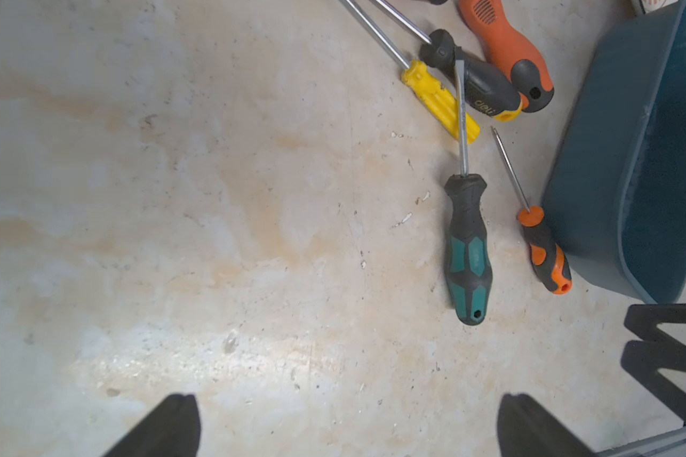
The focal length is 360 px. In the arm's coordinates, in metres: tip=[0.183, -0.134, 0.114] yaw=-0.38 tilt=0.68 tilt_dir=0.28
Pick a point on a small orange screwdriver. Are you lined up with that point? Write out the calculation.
Small orange screwdriver: at (512, 52)
Spot straight below the gripper: (227, 292)
Gap right in the image ~ 0.189 m
Gap up in the image ~ 0.133 m
Image right, in the arm's axes = (cos(yaw), sin(yaw)) = (cos(-0.38), sin(-0.38)) = (0.929, -0.371)
Image up, in the arm's axes = (-sin(yaw), cos(yaw)) = (0.371, 0.929)
Move = gap right * image right + gap up * image up = 0.189 * (0.929, -0.371) + 0.133 * (0.371, 0.929) = (0.225, 0.053) m
Goal = tip + move = (0.183, -0.134) + (0.225, 0.053) = (0.408, -0.081) m
Distance to move = sqrt(0.225**2 + 0.053**2) = 0.231 m
Lined up (within 0.02 m)? 0.231 >= 0.02, so no
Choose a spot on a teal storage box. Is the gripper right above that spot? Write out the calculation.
Teal storage box: at (661, 67)
Spot straight below the gripper: (227, 292)
Gap right in the image ~ 0.307 m
Gap up in the image ~ 0.129 m
Image right, in the arm's axes = (cos(yaw), sin(yaw)) = (cos(-0.38), sin(-0.38)) = (0.929, -0.371)
Image up, in the arm's axes = (-sin(yaw), cos(yaw)) = (0.371, 0.929)
Move = gap right * image right + gap up * image up = 0.307 * (0.929, -0.371) + 0.129 * (0.371, 0.929) = (0.333, 0.006) m
Goal = tip + move = (0.183, -0.134) + (0.333, 0.006) = (0.516, -0.128) m
Distance to move = sqrt(0.333**2 + 0.006**2) = 0.333 m
Lined up (within 0.02 m)? 0.333 >= 0.02, so no
